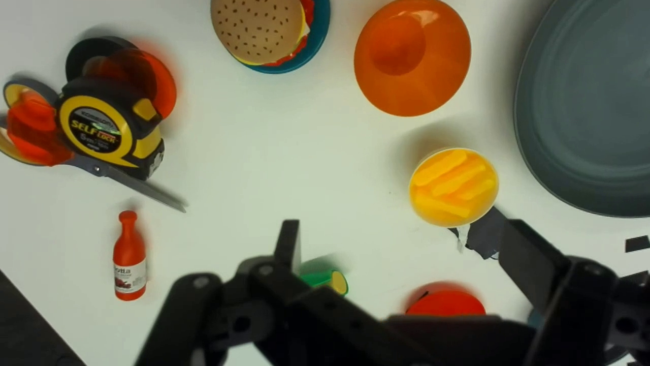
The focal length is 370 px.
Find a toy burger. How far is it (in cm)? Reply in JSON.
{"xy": [271, 31], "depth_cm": 26.7}
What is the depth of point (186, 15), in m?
0.317
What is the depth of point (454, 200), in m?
0.341
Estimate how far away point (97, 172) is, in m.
0.380
